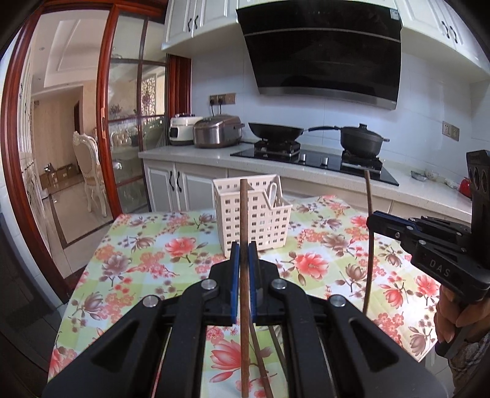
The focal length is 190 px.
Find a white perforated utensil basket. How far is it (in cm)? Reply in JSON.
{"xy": [268, 219], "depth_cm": 37.0}
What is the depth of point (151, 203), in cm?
135.2
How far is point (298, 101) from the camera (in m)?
1.104
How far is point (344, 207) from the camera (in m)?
0.611
